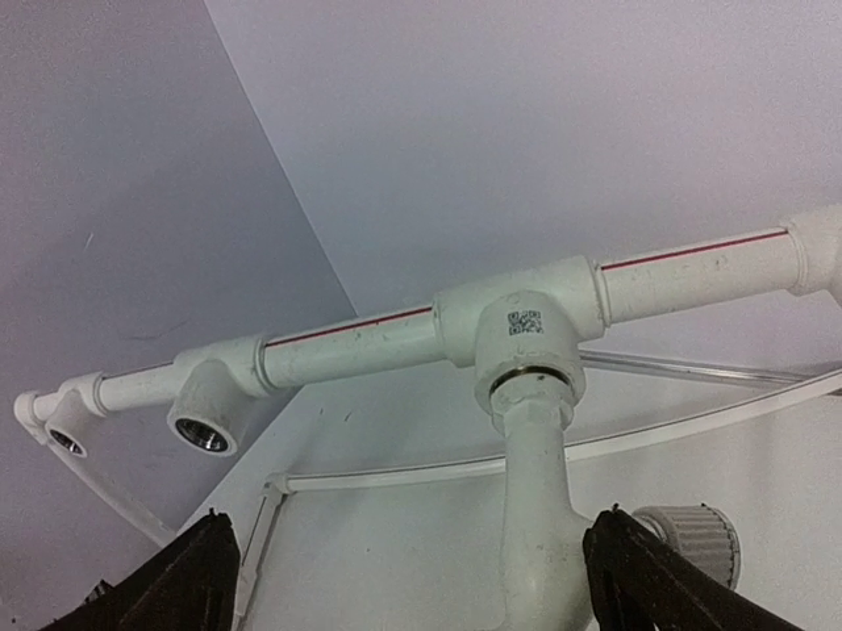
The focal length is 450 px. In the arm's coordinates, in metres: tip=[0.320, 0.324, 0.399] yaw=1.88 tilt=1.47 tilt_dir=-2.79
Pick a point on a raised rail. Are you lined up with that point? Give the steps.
Raised rail: at (349, 343)
Going straight down, the gripper lands: below the picture
Error right in the picture ≈ -0.034 m
Error up in the picture ≈ 0.104 m
Picture right, in the arm's axes = (cos(yaw), sin(yaw)) = (cos(1.88), sin(1.88)) = (-0.304, 0.953)
Picture up, in the arm's axes = (-sin(yaw), cos(yaw)) = (-0.953, -0.304)
Move = error right × picture right + error up × picture up = -0.034 × (-0.304, 0.953) + 0.104 × (-0.953, -0.304) = (-0.089, -0.064) m
Target = tip + move = (0.320, 0.324) + (-0.089, -0.064) = (0.231, 0.260) m
Distance to move = √((-0.089)² + (-0.064)²) = 0.110 m
Lined up (within 0.02 m)? 0.110 ≥ 0.02, so no
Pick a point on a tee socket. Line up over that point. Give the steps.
Tee socket: at (526, 309)
Going straight down, the gripper lands: below the picture
Error right in the picture ≈ 0.040 m
Error up in the picture ≈ 0.080 m
Picture right, in the arm's axes = (cos(yaw), sin(yaw)) = (cos(1.88), sin(1.88)) = (-0.304, 0.953)
Picture up, in the arm's axes = (-sin(yaw), cos(yaw)) = (-0.953, -0.304)
Move = error right × picture right + error up × picture up = 0.040 × (-0.304, 0.953) + 0.080 × (-0.953, -0.304) = (-0.088, 0.014) m
Target = tip + move = (0.320, 0.324) + (-0.088, 0.014) = (0.232, 0.338) m
Distance to move = √((-0.088)² + 0.014²) = 0.089 m
Lined up before the move (within 0.02 m)? 0.089 ≥ 0.02, so no
